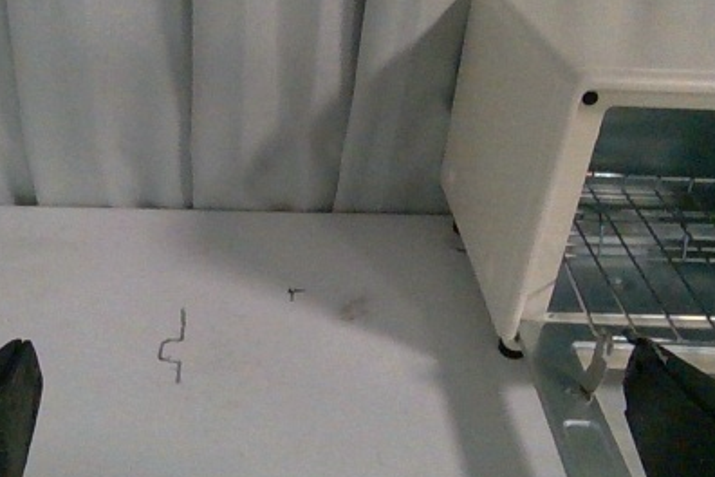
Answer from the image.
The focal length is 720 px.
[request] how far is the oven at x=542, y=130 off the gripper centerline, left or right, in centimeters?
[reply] Right by 14.9 centimeters
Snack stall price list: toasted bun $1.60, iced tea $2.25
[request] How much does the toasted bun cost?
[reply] $1.60
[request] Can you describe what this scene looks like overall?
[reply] A pale toaster oven with its door open and a wire rack inside stands on a white surface, with a light, pleated curtain behind it. The surface has a few dark marks on it, and shadows fall across it and the curtain. Two dark gripper fingers show at the lower left and right edges.
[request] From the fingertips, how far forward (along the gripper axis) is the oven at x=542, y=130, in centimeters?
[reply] 27.6 centimeters
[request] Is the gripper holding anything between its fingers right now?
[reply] No, the fingers are spread apart with nothing held between them, though the right one is by the open oven door.
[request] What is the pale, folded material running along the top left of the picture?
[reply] It looks like a light grey or white curtain hanging in folds.
